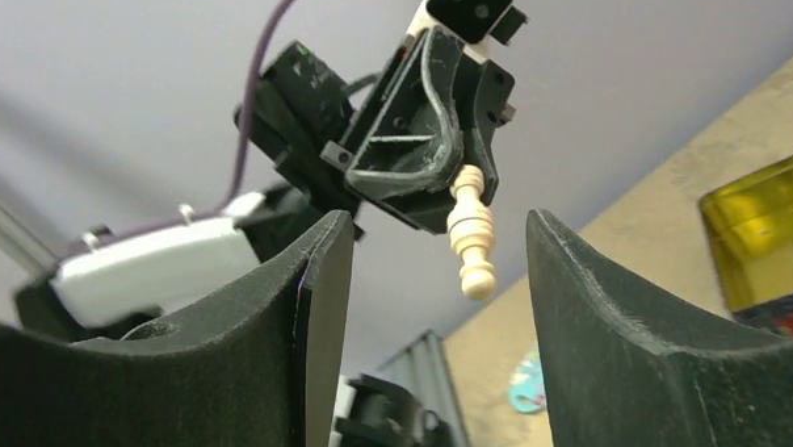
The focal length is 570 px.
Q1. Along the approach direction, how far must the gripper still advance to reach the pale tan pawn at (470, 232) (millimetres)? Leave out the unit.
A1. 22

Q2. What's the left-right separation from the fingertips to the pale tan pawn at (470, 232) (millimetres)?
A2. 10 to the right

